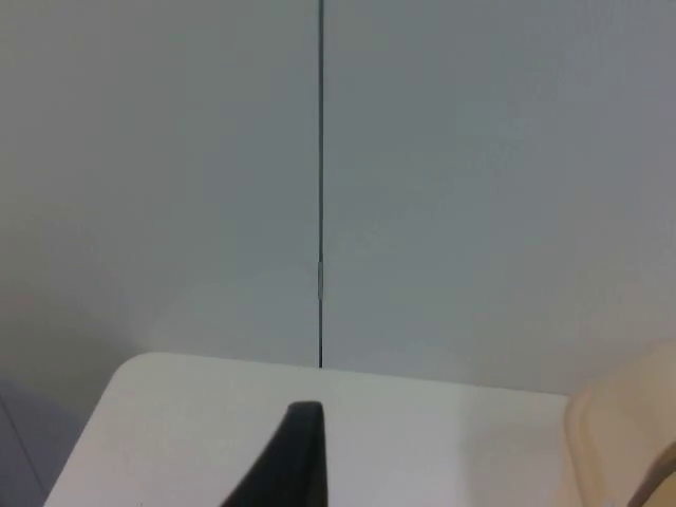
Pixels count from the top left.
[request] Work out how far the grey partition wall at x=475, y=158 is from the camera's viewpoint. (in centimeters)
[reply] ~52.0 centimeters
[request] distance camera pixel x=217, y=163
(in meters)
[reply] ~0.550 meters
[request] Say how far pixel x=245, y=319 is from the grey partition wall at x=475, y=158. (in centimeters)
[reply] ~29.1 centimeters
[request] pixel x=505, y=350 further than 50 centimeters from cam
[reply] Yes
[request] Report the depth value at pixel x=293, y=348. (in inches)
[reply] ~27.1 inches
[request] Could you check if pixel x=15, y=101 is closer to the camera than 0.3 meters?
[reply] No
